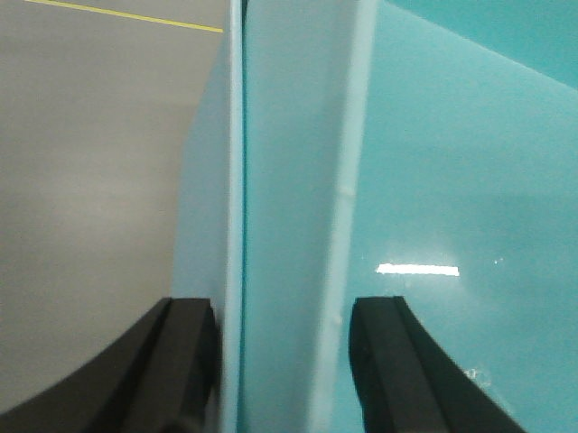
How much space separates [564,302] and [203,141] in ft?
0.706

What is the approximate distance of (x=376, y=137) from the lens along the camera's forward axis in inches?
8.71

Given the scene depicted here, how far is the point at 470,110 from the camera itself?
0.231 meters

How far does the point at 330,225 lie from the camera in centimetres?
8.0

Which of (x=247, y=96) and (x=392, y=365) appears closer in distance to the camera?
(x=392, y=365)

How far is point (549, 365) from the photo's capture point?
0.240m

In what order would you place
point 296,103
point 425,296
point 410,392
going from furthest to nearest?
point 425,296 → point 296,103 → point 410,392

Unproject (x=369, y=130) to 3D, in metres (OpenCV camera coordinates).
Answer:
(0.045, -0.033, 0.220)

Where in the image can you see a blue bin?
[452,163]

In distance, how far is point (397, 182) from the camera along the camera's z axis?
0.224 meters

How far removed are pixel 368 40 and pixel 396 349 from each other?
0.056 meters

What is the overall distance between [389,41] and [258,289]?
0.168 metres

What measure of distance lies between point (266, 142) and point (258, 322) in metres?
0.045

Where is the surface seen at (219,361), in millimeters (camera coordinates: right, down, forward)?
(-13, 37, 101)

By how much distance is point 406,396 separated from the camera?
7.0 cm

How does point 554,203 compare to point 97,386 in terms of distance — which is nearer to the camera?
point 97,386

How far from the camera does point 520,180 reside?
24.4cm

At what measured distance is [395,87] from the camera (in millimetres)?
225
